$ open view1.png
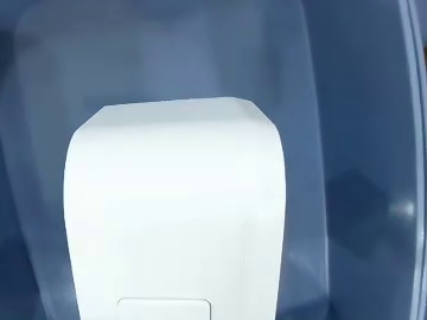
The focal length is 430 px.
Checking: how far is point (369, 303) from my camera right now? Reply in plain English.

From the viewpoint of this photo, point (369, 303) is 22.3 cm away.

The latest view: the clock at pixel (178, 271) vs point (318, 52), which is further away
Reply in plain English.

In terms of distance to the camera, between the clock at pixel (178, 271) and point (318, 52) the larger belongs to point (318, 52).

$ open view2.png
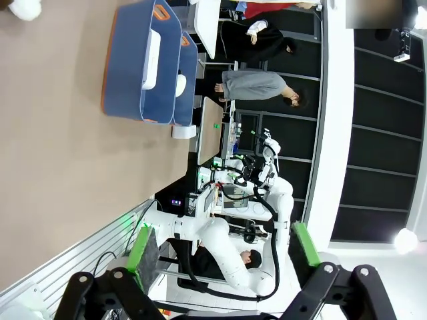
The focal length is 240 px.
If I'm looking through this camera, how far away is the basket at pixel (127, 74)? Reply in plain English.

The basket at pixel (127, 74) appears at a camera distance of 42.2 cm.

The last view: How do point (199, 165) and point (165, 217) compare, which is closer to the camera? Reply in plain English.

Comparing how far point (199, 165) and point (165, 217) are from the camera, the nearer is point (165, 217).

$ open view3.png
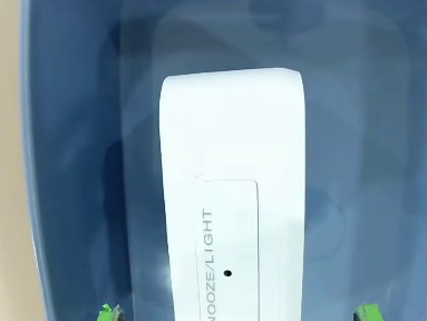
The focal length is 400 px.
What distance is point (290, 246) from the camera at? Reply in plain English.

The depth of point (290, 246) is 13.0 cm.

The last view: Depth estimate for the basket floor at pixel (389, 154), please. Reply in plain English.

Relative to the camera, the basket floor at pixel (389, 154) sits at a depth of 19.5 cm.

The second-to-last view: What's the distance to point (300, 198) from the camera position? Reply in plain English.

The z-distance from the camera to point (300, 198) is 443.9 cm.

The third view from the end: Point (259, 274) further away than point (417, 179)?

No

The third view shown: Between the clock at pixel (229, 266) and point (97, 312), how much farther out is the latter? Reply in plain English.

Relative to the clock at pixel (229, 266), point (97, 312) is further back by 3.3 cm.

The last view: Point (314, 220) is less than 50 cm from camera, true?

Yes

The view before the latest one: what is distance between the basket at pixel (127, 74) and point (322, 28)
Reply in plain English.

Between the basket at pixel (127, 74) and point (322, 28), the distance is 472.4 cm.

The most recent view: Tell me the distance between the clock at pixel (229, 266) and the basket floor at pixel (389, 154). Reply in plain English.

distance from the clock at pixel (229, 266) to the basket floor at pixel (389, 154) is roughly 11.3 cm

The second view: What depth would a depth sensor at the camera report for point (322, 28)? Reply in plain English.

Point (322, 28) lies at roughly 379.6 cm from the camera.

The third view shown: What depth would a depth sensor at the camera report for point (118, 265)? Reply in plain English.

The distance from the camera to point (118, 265) is 19.5 cm.

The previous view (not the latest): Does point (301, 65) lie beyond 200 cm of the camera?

Yes

